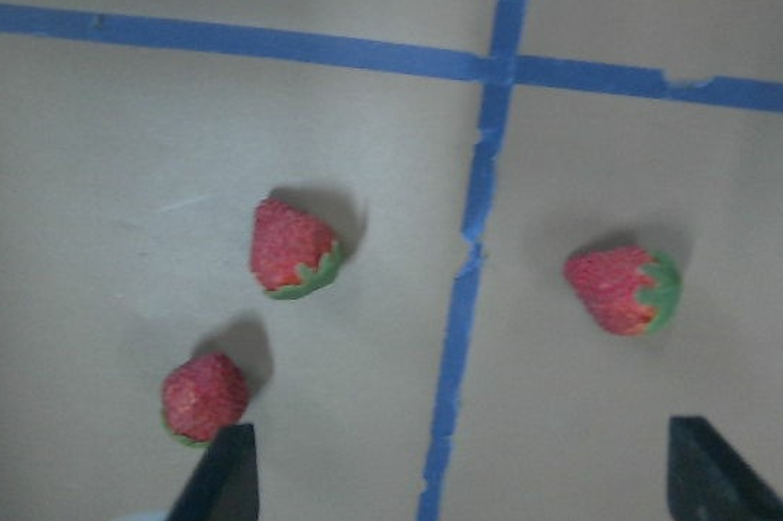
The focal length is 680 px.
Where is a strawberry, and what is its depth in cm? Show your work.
Position in the image: (629, 285)
Opposite edges: (580, 300), (681, 281)
Size in the image = √((681 - 580)² + (300 - 281)²) = 103 px
Actual size ≈ 3.3 cm
Distance from the camera = focal length × actual size / size in the image = 680 × 3.3 / 103 = 21.8 cm
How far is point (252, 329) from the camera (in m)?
0.264
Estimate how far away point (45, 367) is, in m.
0.275
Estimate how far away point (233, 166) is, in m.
0.243
